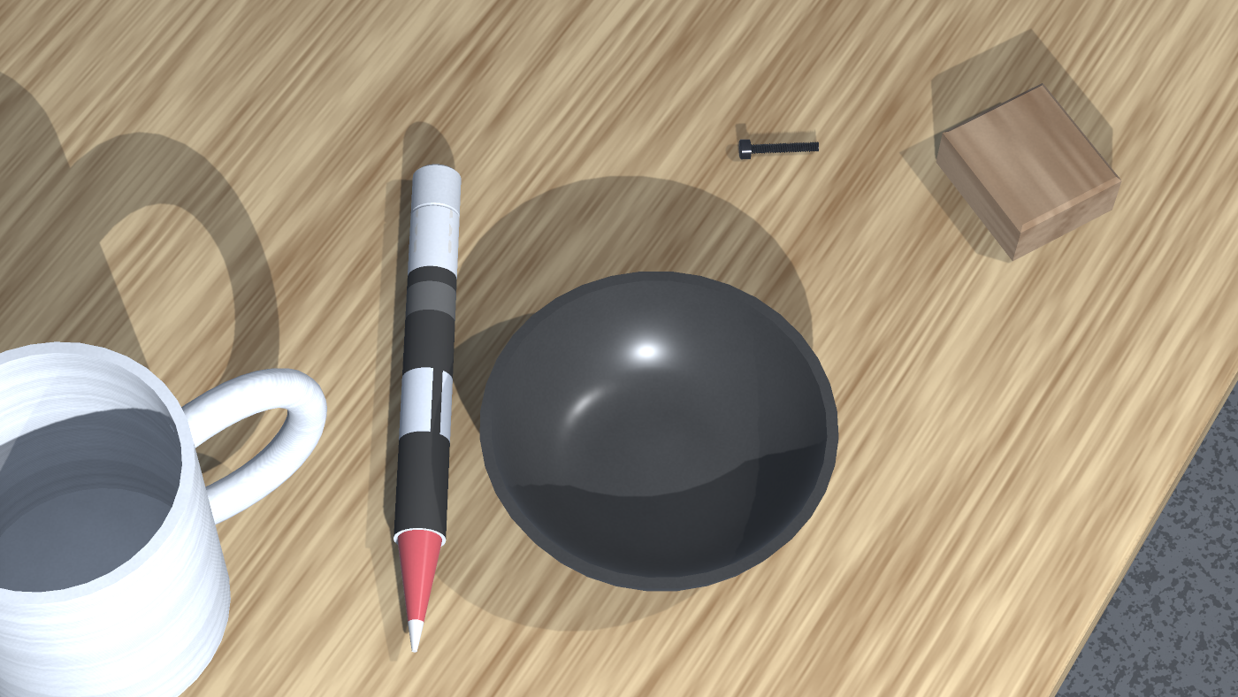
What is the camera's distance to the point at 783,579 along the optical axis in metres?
0.688

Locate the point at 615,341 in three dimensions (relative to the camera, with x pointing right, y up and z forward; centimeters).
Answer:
(-0.1, 0.2, 70.8)

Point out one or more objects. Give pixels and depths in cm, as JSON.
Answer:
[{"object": "bowl", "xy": [659, 430], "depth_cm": 70.5}, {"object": "marker", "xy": [426, 386], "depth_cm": 69.9}]

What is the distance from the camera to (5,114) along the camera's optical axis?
75.6 cm

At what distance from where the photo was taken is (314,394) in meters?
0.653

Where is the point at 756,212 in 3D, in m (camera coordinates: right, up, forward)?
(0.039, 0.038, 0.745)

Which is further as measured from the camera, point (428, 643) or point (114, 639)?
point (428, 643)

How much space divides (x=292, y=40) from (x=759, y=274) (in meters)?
0.156

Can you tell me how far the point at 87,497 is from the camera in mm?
692

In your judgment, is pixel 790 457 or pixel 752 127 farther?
pixel 752 127

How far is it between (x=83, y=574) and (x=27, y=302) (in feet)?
0.287

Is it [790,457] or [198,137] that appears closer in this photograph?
[790,457]

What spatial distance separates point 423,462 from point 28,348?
0.111 meters

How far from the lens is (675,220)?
74.3 centimetres

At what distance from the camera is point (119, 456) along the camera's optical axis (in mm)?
676

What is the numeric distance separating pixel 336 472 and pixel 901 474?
151mm

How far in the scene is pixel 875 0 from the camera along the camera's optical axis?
782mm

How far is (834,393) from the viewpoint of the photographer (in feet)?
2.350
